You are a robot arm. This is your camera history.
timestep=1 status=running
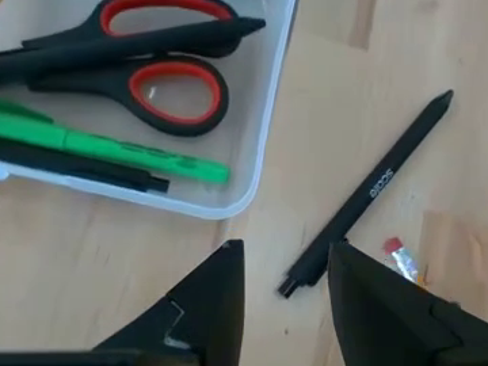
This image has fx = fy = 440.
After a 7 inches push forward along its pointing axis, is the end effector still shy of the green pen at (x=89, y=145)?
nope
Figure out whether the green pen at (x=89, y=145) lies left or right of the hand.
left
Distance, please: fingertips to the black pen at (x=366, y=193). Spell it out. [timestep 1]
five inches
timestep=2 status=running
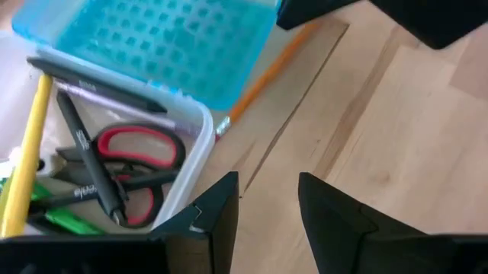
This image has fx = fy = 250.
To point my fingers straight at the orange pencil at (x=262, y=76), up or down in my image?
up
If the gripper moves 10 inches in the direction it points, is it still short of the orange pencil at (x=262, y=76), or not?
nope
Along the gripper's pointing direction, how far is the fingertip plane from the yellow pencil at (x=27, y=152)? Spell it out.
three inches
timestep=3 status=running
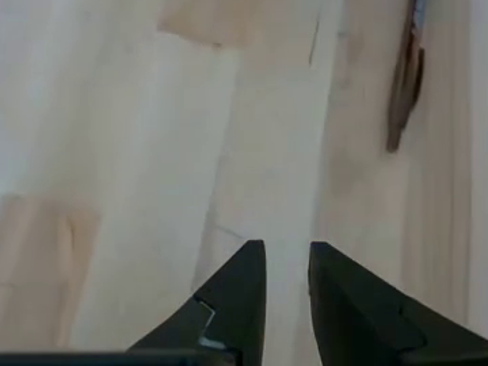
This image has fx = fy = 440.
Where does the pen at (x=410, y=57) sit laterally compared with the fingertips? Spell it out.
three inches to the right
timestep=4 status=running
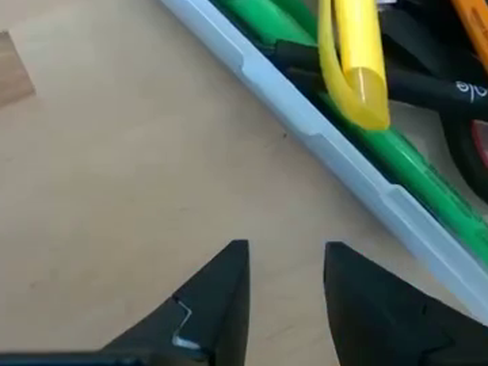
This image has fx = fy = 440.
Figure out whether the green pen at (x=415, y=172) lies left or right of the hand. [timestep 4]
right
